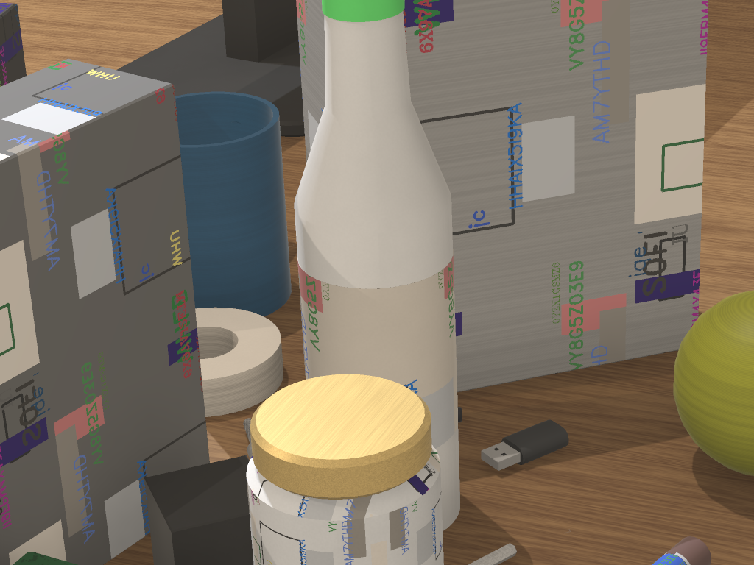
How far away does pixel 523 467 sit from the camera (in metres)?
0.84

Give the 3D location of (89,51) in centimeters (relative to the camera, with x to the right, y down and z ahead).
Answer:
(-19.4, -15.6, 133.5)

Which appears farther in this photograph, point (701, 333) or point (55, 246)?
point (701, 333)

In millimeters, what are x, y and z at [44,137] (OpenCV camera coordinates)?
(-118, -52, 704)

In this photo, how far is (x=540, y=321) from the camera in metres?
0.89

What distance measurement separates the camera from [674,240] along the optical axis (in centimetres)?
89.5

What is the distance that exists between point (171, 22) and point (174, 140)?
0.64 metres

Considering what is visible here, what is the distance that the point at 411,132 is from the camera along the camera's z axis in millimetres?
729

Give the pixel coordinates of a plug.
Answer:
(526, 445)

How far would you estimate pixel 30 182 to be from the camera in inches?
27.54

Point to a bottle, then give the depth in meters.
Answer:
(378, 229), 0.725 meters

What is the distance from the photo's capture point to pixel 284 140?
1.18m

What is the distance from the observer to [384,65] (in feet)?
2.34

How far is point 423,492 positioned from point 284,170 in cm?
51.6

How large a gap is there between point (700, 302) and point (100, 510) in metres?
0.34

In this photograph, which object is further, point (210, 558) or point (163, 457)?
point (163, 457)

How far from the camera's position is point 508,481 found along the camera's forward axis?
32.53 inches

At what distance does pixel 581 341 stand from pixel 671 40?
0.476 ft

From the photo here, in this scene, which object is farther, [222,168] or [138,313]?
[222,168]
